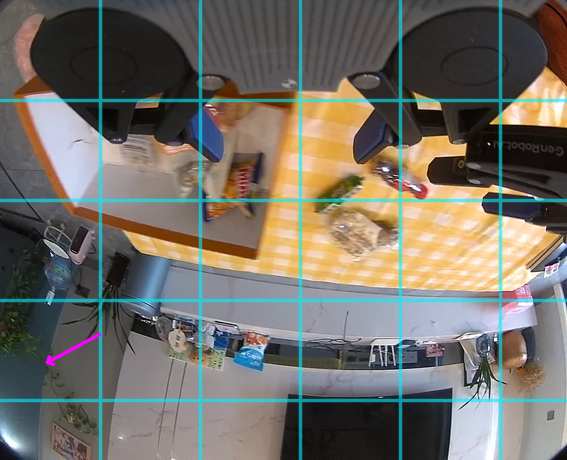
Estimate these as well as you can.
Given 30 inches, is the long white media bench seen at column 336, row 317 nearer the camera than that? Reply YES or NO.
NO
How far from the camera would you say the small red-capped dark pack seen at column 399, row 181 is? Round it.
12 inches
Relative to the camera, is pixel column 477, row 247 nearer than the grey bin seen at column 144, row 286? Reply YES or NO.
YES
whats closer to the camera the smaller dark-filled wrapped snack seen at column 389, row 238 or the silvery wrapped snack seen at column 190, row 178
the silvery wrapped snack
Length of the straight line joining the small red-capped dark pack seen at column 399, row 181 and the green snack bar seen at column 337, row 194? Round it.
3 inches
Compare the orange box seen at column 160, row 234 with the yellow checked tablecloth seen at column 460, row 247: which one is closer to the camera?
the orange box
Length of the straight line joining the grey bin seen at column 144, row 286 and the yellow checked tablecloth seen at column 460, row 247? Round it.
59 inches
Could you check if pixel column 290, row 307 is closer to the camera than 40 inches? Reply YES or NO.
NO
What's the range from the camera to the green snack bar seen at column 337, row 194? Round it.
14 inches
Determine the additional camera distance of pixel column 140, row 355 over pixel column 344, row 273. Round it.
36 inches
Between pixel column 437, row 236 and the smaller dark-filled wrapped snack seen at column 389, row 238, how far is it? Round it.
5 inches
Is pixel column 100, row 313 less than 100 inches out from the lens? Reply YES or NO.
YES
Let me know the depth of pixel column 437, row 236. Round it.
17 inches
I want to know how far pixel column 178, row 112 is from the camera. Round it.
3 inches
